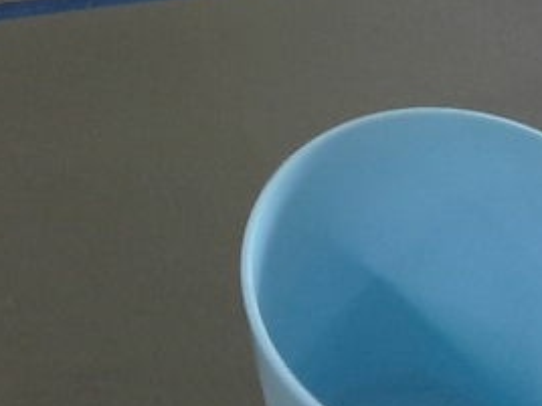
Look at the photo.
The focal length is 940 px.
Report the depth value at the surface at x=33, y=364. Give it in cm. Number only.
24.7
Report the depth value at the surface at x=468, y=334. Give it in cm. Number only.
22.2
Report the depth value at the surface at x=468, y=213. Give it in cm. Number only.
19.9
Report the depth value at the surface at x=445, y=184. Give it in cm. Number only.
19.5
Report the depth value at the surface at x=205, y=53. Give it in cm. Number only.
32.4
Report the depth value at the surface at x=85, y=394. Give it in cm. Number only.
24.2
